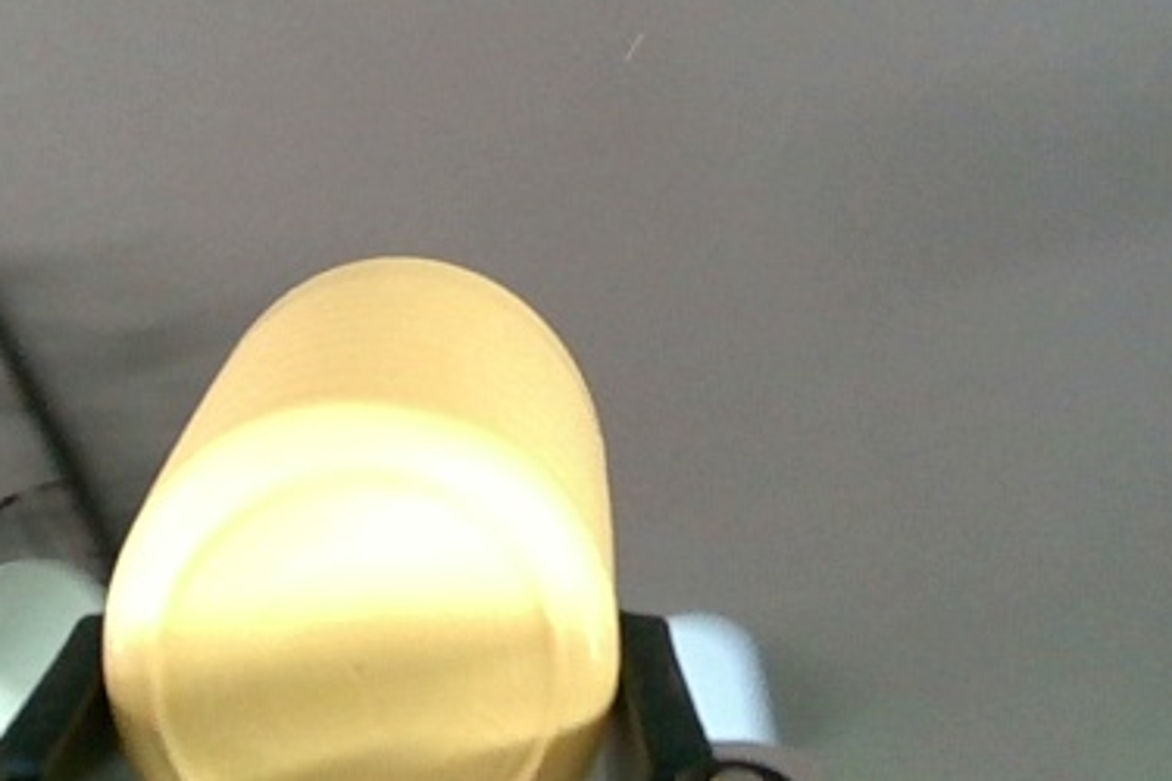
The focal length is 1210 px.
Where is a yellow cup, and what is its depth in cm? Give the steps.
Location: (367, 620)
Edges: (110, 585), (611, 585)
Apparent span = 611 - 110 = 501 px
Actual span ≈ 5.6 cm
Distance from the camera = focal length · actual span / apparent span = 1210 · 5.6 / 501 = 13.5 cm
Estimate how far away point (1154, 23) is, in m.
0.518
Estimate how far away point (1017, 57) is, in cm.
52.2
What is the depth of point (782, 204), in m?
0.542
